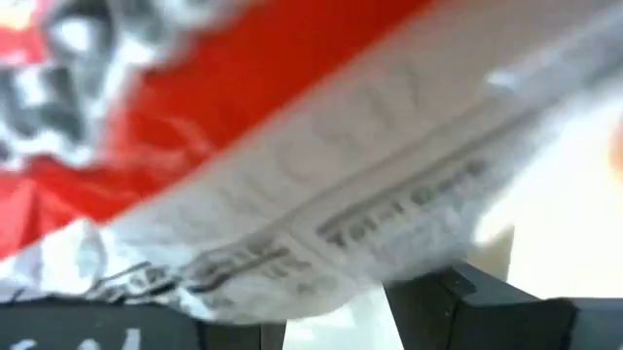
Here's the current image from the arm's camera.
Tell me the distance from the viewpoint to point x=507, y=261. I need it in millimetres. 131 millimetres, roughly.
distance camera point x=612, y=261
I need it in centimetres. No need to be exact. 13 centimetres or so.
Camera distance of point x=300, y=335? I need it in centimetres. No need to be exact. Roughly 13 centimetres.
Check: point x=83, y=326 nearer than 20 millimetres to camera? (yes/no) No
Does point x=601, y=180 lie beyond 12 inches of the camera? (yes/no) No
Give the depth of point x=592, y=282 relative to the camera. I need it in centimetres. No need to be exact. I'd estimate 13 centimetres.
